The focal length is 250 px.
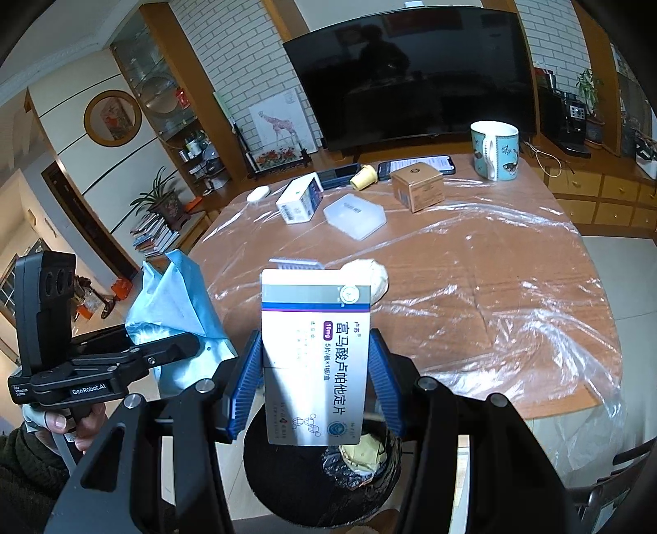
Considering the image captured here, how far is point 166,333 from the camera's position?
160mm

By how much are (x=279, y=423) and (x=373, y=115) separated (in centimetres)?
137.4

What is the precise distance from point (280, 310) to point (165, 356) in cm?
10.0

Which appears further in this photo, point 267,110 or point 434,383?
point 267,110

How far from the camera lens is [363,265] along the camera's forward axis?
10.34 inches

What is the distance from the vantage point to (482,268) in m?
0.23

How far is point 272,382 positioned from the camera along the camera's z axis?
0.11m

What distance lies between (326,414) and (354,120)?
137.9cm

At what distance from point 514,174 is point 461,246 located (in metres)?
0.21

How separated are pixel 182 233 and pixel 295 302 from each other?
1.80m

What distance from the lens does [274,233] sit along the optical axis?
424 millimetres

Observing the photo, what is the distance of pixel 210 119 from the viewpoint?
58.91 inches

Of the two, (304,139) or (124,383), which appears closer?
(124,383)

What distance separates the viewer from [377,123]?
44.15 inches

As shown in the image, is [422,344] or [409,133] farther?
[409,133]

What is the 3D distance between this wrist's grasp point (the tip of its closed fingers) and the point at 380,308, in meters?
0.14

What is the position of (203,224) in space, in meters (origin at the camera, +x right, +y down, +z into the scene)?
(-0.846, -0.392, 1.728)

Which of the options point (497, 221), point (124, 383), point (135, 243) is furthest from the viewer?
point (135, 243)

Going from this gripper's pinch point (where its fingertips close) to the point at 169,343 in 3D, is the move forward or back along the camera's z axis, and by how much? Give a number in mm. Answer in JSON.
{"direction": "forward", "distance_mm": 21}

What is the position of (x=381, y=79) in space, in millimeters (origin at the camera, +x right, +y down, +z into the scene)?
(318, -968, 929)

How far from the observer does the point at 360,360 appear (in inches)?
4.44

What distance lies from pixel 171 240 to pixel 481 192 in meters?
1.80

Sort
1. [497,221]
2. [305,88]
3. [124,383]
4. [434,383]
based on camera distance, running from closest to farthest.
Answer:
1. [434,383]
2. [124,383]
3. [497,221]
4. [305,88]

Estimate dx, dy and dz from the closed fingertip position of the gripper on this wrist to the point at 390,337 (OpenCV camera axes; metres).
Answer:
(0.068, 0.019, 0.093)

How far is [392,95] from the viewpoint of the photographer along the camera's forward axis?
0.98m

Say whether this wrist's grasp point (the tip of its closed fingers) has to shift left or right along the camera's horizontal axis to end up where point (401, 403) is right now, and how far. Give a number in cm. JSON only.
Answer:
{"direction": "right", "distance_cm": 2.7}

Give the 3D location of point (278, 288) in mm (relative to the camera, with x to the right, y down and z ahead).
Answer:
(-17, 5, 114)
